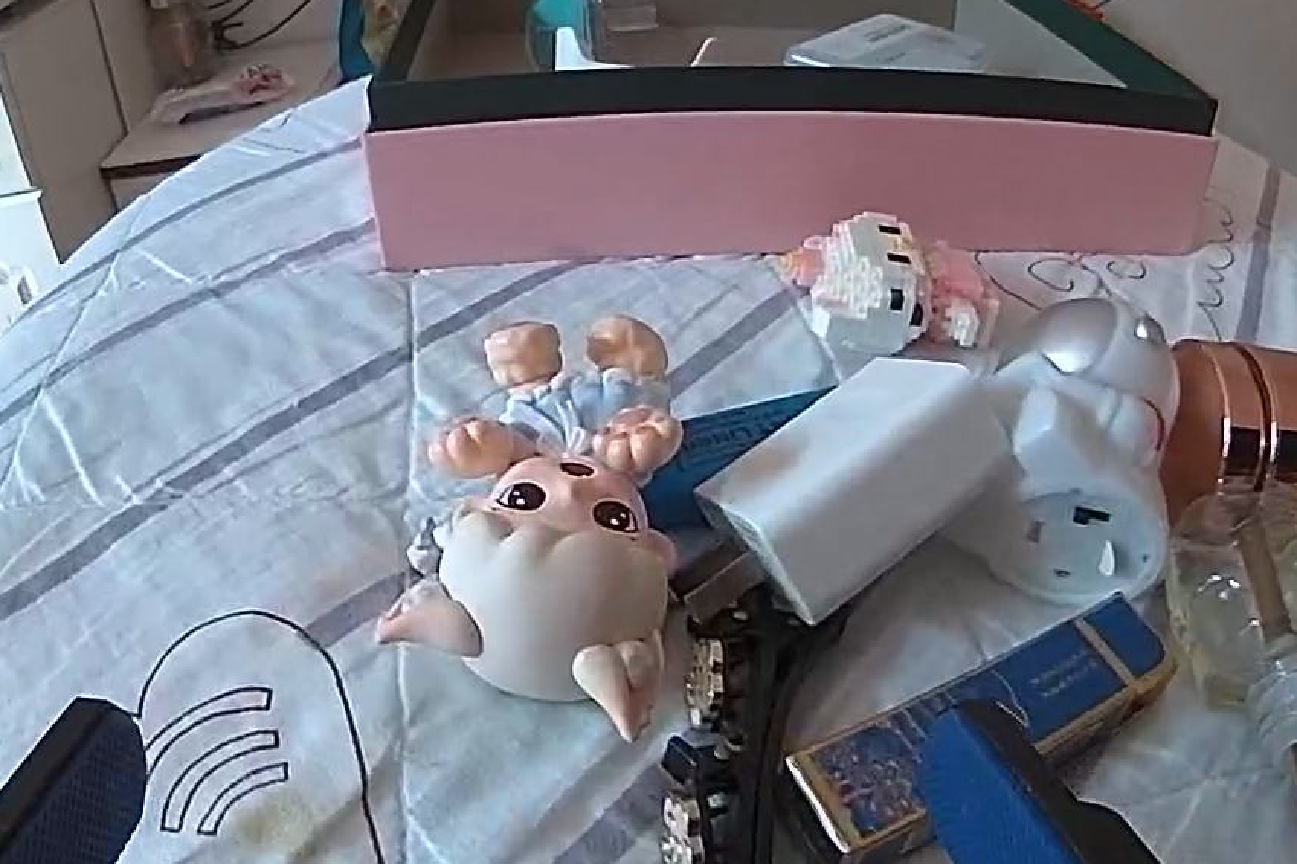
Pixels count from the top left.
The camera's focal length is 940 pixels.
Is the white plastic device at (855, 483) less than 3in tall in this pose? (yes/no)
Yes.

